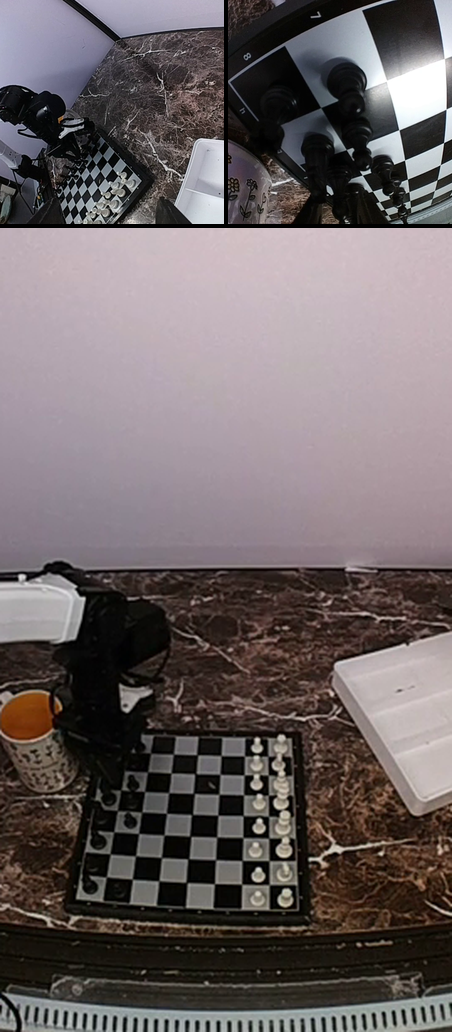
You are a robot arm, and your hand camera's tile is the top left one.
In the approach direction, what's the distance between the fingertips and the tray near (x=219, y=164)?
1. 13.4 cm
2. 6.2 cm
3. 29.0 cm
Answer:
1
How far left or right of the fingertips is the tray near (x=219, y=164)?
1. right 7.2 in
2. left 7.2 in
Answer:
1
